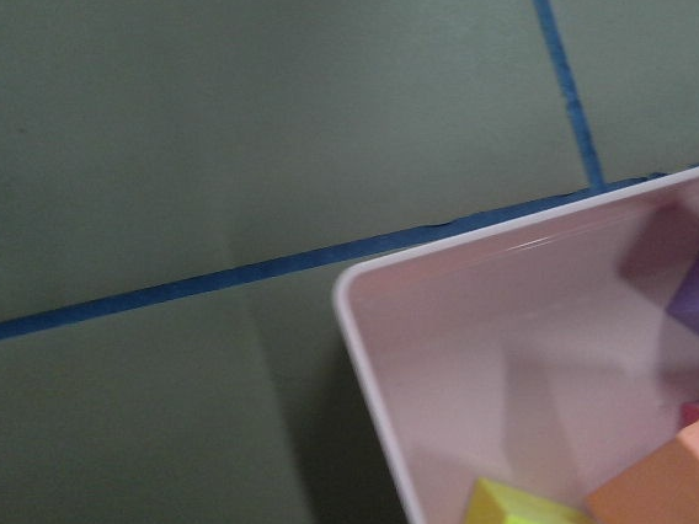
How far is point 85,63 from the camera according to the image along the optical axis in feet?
1.11

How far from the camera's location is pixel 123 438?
0.32 meters

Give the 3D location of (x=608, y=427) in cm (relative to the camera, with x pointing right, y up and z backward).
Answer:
(15.1, -9.6, -32.8)

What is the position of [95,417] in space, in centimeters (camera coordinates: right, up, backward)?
(-14.2, -8.7, -32.0)

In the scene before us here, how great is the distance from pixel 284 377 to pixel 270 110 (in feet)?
0.51

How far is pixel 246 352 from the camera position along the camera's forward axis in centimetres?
32.6

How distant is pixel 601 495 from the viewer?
295 millimetres

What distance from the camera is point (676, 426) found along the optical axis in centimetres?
32.9

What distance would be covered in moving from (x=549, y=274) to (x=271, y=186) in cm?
17.2

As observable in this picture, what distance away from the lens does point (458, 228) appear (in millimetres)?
338

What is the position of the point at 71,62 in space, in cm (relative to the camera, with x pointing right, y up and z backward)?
(-16.2, 11.7, -33.9)

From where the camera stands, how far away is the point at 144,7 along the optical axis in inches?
13.51

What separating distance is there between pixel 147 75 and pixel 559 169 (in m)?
0.25

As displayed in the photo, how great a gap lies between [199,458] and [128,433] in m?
0.04

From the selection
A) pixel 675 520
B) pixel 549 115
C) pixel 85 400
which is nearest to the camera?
pixel 675 520

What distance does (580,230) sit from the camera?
0.33m

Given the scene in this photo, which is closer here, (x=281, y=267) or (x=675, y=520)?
(x=675, y=520)

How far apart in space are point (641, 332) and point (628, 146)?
11.3 cm

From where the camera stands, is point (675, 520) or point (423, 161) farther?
point (423, 161)

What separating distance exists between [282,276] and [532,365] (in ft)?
0.51

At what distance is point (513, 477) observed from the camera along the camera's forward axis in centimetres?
32.2

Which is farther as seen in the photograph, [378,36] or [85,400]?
[378,36]

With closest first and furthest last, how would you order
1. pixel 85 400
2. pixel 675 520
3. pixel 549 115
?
pixel 675 520
pixel 85 400
pixel 549 115
